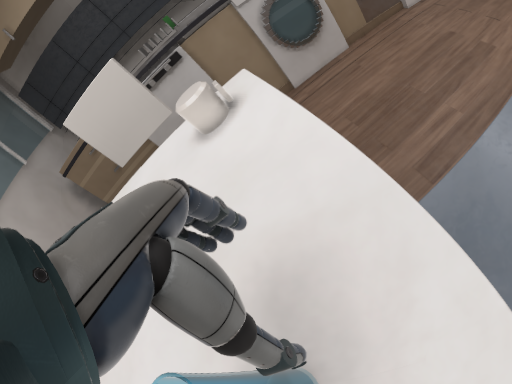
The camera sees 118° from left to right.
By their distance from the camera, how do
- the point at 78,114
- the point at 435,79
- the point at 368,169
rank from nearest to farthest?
the point at 368,169 < the point at 78,114 < the point at 435,79

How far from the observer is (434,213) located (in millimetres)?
456

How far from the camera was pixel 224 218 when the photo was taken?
171 millimetres

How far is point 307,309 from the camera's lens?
0.742ft

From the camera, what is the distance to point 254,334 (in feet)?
0.302

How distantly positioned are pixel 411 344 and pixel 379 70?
1731 mm

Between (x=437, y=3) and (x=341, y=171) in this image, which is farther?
(x=437, y=3)

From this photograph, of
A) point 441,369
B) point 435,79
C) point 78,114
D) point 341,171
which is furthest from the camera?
point 435,79

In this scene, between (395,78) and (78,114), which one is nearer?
(78,114)

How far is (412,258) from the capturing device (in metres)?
0.190

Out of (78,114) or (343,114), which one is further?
(343,114)

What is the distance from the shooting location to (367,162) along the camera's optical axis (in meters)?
0.271

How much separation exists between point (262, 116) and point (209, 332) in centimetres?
42.3

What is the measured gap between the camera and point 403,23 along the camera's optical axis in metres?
1.505

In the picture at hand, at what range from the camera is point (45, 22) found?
1392mm

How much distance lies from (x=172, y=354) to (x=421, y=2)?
115.43 inches

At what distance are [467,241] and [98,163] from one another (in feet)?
7.054

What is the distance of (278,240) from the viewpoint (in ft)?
0.958

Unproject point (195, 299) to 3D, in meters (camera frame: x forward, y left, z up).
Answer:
(0.076, 0.020, -0.036)

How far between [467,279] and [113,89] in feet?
3.888

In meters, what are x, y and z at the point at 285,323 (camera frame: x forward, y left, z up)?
(0.231, -0.030, -0.136)

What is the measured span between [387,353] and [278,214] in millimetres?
206

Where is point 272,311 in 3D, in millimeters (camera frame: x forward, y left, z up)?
(247, -18, -129)
